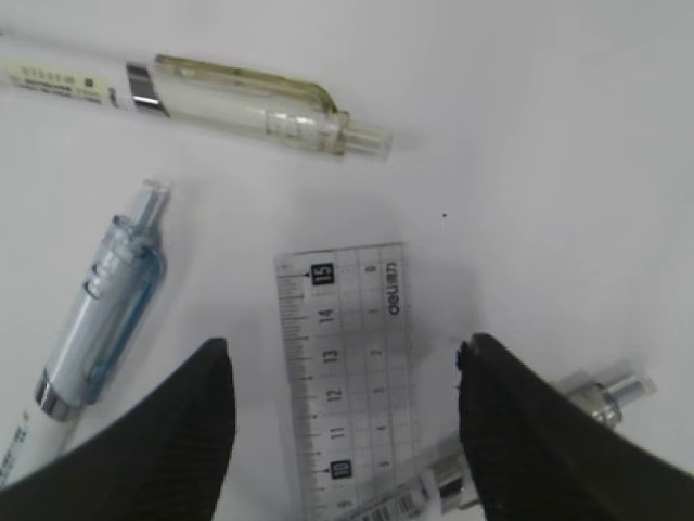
Q: As the picture shows it, must the blue pen at pixel 103,315 be moved right or left so that it lines up with the unmoving gripper?
A: Right.
Q: what sideways direction should the grey pen at pixel 591,394 move in to be centred in the image horizontally?
A: Left.
Q: Suppose the gripper extends 3.2 cm forward. Do the fingertips end up beyond the point level with the blue pen at pixel 103,315? (yes/no)
A: Yes.
Q: Say right or left: where are the gripper jaws relative to the beige pen at pixel 251,103 in the photo?
A: Right.
Q: As seen in this image, should the gripper go up or down to move toward the beige pen at pixel 251,103?
A: Up.
Q: Should the beige pen at pixel 251,103 go down or up in the frame in order to reach the blue pen at pixel 103,315?
A: Down.
Q: Direction in the image for moving the grey pen at pixel 591,394 to the beige pen at pixel 251,103? Answer up or down.
A: Up.
